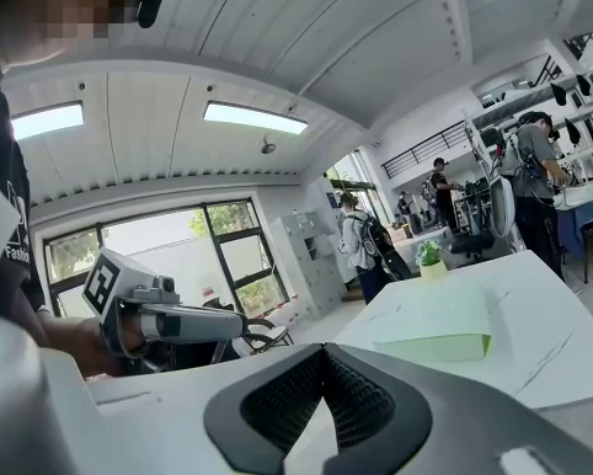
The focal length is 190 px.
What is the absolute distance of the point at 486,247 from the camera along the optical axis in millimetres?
1620

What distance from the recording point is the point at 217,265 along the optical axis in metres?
3.072

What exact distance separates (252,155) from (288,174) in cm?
124.8

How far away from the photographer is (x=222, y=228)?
3.334 meters

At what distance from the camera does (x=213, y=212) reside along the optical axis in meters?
3.332

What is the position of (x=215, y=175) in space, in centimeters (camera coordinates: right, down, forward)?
(-138.9, -106.4, 309.3)

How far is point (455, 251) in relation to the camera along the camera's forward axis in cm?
188.9

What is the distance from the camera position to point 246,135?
2495 mm

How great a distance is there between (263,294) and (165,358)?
3402 millimetres

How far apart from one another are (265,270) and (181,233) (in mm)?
1620

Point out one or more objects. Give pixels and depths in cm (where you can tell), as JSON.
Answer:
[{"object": "folder", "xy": [443, 321], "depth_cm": 29.4}, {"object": "potted plant", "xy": [431, 256], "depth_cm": 64.4}, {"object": "table", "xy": [566, 346]}]

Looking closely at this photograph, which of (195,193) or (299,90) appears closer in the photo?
(299,90)

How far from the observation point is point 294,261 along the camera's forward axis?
313.5 centimetres

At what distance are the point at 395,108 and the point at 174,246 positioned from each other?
4150 millimetres

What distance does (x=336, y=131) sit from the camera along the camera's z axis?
120.08 inches

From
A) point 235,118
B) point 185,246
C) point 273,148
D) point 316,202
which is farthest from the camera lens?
point 316,202

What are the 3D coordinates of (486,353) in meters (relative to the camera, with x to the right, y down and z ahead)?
(0.345, 0.213, 0.196)

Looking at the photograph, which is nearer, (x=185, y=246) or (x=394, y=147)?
(x=185, y=246)
